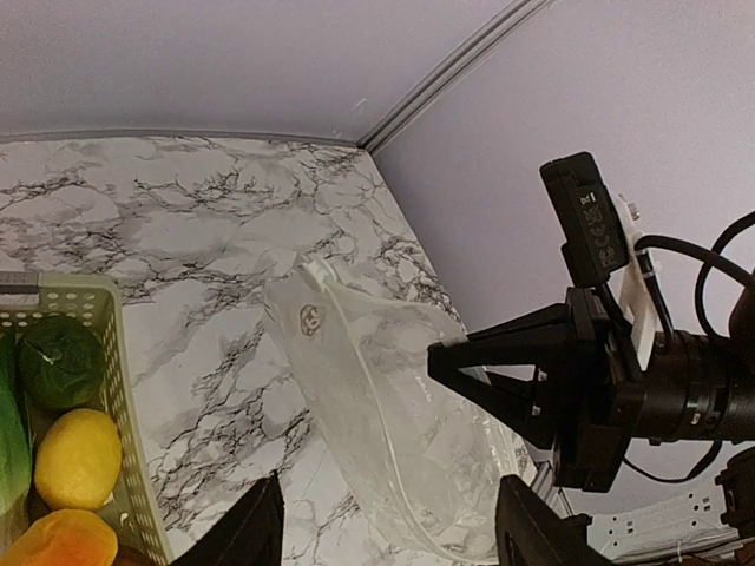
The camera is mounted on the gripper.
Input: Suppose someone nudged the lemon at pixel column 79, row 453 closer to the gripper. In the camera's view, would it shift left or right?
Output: right
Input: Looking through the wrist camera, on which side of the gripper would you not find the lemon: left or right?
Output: right
